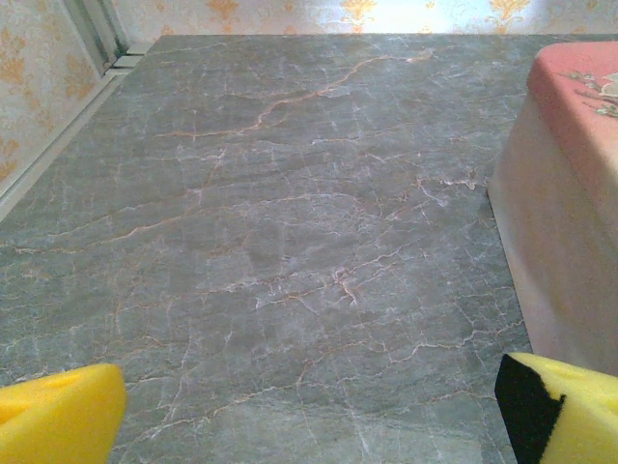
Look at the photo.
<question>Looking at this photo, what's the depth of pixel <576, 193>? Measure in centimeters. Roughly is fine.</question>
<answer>14</answer>
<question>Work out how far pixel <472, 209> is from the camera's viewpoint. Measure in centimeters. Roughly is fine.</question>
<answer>22</answer>
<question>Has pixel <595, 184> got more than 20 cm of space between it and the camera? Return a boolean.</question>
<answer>false</answer>
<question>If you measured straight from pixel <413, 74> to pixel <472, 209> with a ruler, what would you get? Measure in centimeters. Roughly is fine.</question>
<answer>16</answer>
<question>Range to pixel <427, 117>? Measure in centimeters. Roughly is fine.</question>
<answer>29</answer>
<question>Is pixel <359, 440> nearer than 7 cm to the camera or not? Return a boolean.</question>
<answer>false</answer>
